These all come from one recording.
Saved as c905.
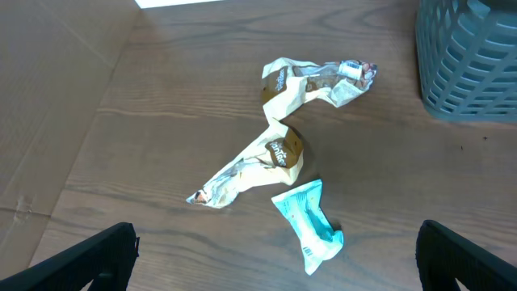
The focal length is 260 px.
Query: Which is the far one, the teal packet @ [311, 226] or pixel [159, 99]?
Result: That's pixel [159, 99].
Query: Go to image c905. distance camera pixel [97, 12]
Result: About 25.1 inches.
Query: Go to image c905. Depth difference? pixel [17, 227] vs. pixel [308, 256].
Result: by 5.1 inches
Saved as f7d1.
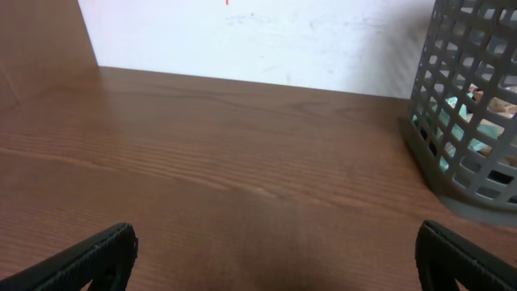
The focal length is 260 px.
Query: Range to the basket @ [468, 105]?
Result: It's roughly 10.5 inches from the lens.
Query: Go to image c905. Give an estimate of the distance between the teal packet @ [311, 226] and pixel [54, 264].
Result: Around 13.7 inches.
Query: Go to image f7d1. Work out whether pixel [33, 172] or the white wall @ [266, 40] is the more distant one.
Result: The white wall @ [266, 40], it's more distant.
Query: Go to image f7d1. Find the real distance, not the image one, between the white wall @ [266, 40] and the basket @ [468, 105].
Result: Around 15.7 inches.
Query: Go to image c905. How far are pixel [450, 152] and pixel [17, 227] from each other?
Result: Approximately 31.2 inches.
